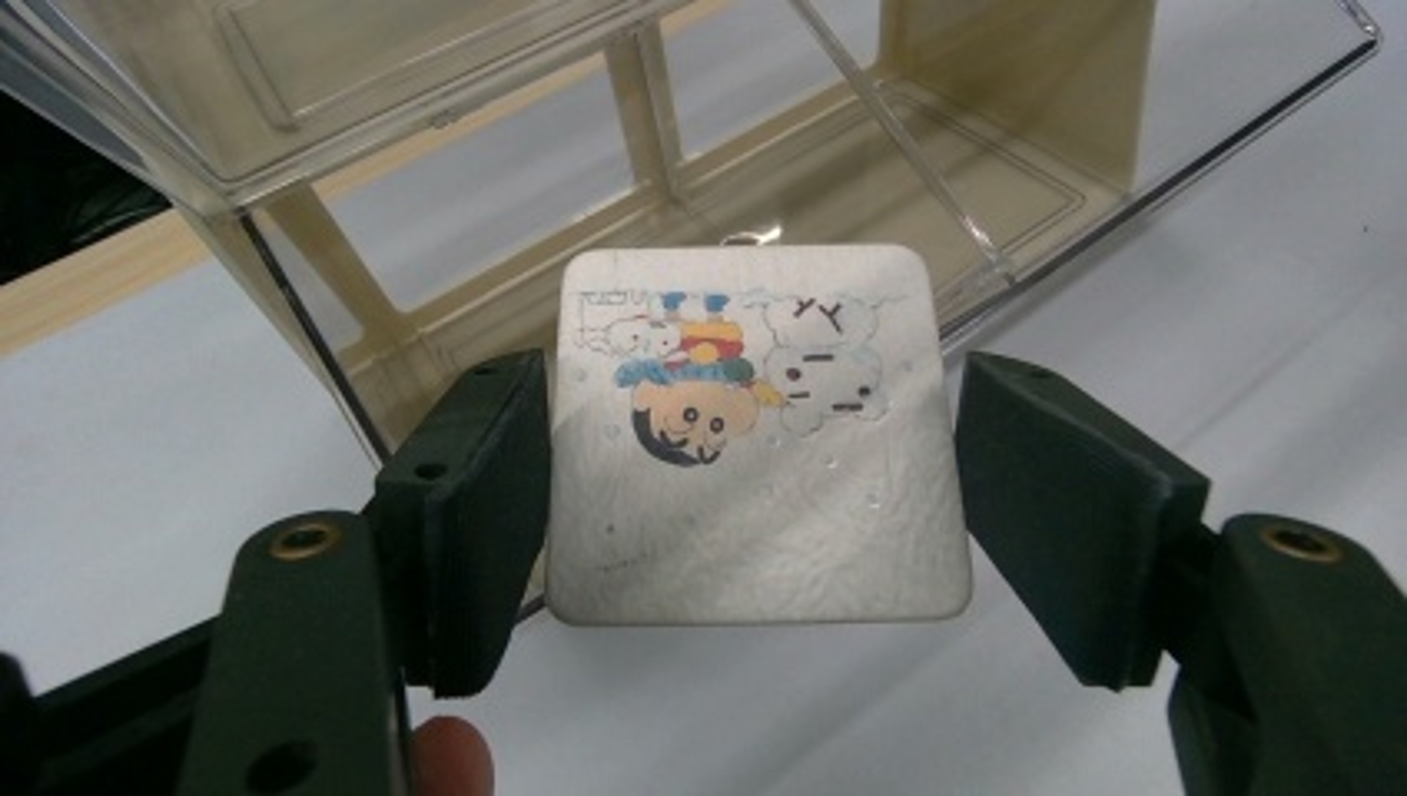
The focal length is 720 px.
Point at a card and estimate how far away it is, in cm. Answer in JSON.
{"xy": [758, 505], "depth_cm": 9.0}
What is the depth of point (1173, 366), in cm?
22.8
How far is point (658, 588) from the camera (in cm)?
8.8
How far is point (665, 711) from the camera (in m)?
0.185
